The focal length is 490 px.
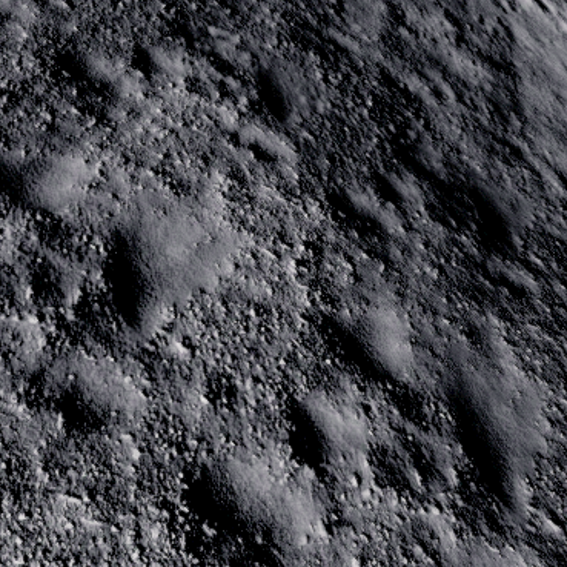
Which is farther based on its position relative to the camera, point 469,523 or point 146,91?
point 146,91

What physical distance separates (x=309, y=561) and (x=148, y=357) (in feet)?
7.41

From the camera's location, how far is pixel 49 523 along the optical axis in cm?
379

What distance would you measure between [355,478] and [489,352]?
2.59m

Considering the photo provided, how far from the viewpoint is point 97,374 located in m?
4.54

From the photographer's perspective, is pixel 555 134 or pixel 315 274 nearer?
pixel 315 274

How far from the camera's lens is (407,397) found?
209 inches

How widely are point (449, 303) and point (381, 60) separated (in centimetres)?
594

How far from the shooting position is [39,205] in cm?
541

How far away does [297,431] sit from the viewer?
4.75m

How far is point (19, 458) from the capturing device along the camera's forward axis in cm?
399

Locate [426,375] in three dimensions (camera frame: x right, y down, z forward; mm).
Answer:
(1629, 1032, 5526)

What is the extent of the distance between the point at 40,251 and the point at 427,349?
434 centimetres

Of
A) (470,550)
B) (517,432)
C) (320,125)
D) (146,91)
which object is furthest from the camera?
(320,125)

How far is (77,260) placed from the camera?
16.9ft

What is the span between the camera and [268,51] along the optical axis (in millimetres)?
8588

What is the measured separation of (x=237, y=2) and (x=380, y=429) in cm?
818

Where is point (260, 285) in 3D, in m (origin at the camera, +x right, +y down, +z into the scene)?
(-0.25, 0.00, 5.61)

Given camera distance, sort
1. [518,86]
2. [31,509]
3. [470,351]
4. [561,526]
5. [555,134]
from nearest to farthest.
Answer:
1. [31,509]
2. [561,526]
3. [470,351]
4. [555,134]
5. [518,86]

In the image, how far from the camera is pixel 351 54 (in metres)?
9.51

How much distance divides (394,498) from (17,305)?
3919 mm

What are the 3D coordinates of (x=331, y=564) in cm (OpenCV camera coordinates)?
(40, 230, 414)

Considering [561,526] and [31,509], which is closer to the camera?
[31,509]
